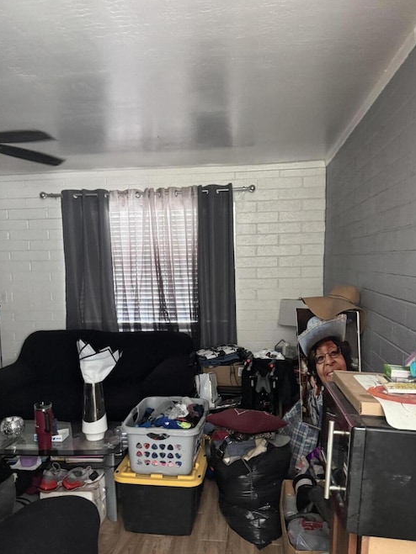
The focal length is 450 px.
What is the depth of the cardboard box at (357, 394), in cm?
110.8
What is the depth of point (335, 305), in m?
2.443
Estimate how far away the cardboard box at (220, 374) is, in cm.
382.6
